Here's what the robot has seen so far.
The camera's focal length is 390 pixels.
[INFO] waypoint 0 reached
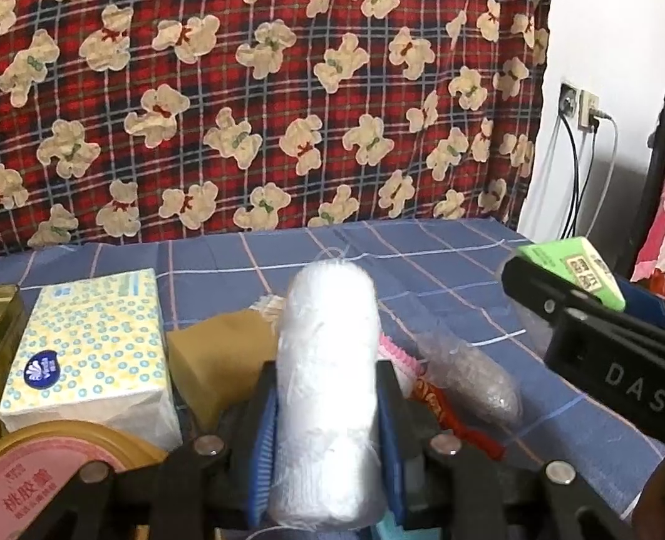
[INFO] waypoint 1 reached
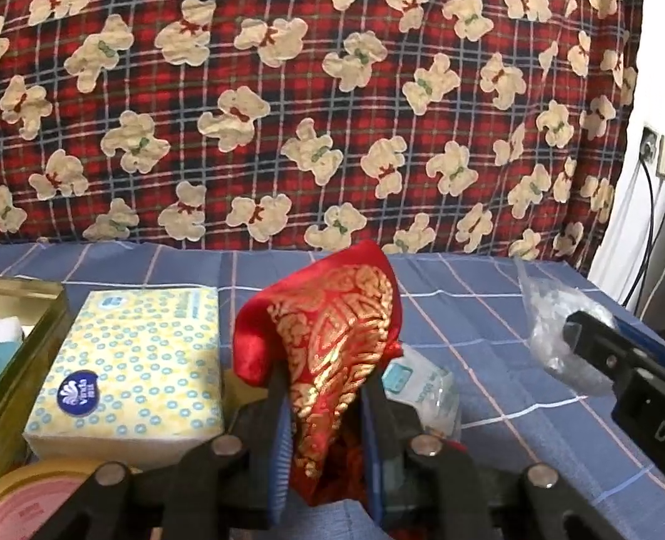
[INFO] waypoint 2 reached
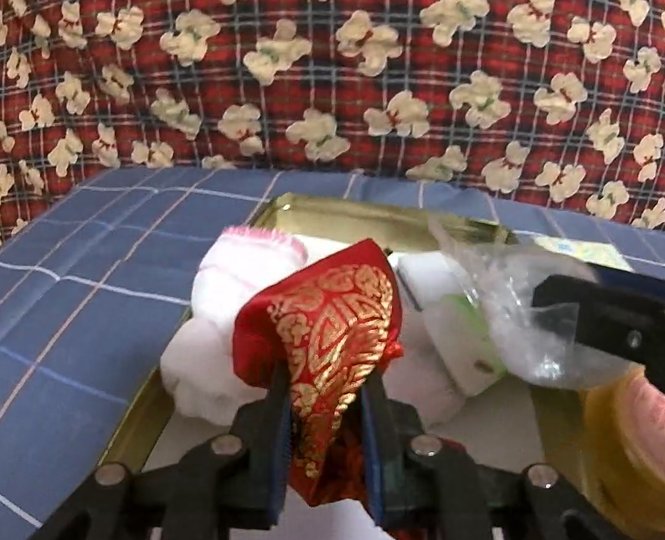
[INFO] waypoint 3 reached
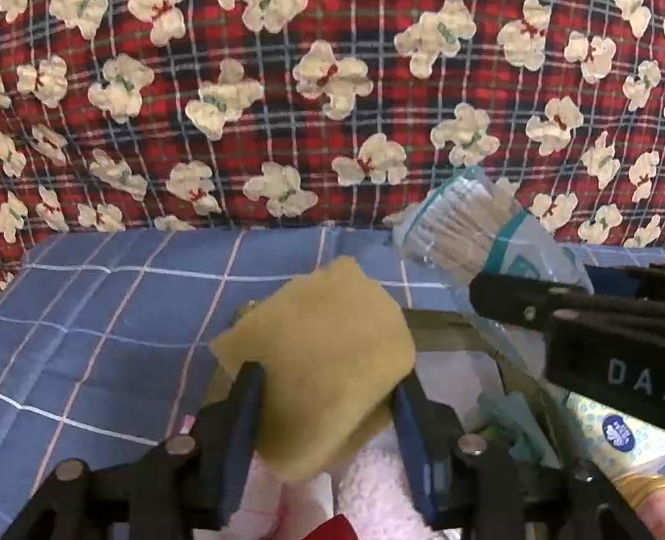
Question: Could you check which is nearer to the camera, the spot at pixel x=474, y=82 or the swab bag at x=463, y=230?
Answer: swab bag at x=463, y=230

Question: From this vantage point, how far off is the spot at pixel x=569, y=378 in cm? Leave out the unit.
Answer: 7.8

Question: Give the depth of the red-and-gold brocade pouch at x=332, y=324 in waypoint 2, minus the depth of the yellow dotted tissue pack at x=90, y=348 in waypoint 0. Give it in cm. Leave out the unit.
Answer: -5.9

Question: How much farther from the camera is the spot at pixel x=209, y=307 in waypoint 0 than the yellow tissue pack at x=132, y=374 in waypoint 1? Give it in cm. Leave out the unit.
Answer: 15.9

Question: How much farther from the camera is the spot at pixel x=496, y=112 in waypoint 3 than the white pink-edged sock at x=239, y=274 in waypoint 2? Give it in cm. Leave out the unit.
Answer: 15.9

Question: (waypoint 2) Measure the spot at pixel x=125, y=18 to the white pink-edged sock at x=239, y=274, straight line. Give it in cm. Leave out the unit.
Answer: 41.3

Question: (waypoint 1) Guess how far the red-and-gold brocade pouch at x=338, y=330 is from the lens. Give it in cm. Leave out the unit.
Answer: 10.5

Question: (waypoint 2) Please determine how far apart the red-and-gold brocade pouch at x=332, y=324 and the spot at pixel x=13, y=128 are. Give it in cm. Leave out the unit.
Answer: 70.1

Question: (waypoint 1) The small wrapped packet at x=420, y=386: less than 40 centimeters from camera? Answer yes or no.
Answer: Yes

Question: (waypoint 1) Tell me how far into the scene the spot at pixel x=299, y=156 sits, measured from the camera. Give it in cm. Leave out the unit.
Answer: 42.1

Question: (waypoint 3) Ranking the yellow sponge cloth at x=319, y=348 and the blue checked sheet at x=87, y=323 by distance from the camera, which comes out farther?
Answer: blue checked sheet

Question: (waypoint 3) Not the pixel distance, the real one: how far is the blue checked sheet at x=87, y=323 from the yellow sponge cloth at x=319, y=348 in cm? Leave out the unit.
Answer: 29.0

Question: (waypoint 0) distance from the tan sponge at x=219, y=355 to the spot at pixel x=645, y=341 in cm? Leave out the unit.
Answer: 18.9

